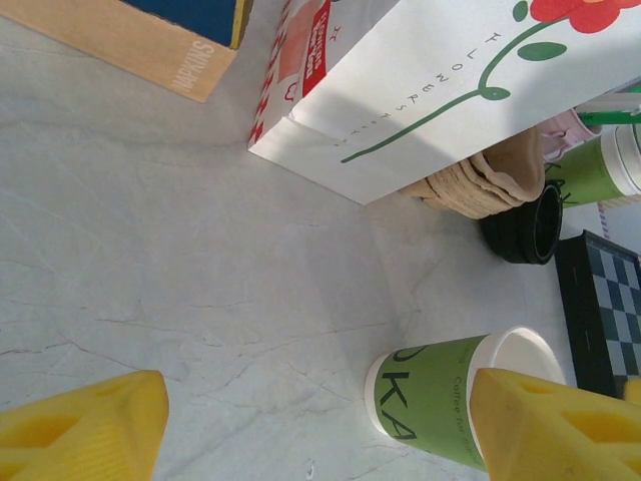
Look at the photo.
**Please compare pixel (603, 167) and pixel (52, 90) and say which is nearer to the camera.**
pixel (52, 90)

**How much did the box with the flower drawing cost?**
The photo doesn't show what the box cost, so I can't tell.

**How far back from the lens is the table @ (318, 426)? Report lengths in centimeters. Leave out the unit.**
26.1

**What distance is pixel (598, 40) from the camera at? Report lengths in centimeters. Leave out the unit.**
16.9

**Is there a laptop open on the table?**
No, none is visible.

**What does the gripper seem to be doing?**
It seems to be reaching toward a paper cup on the table, perhaps to pick it up.

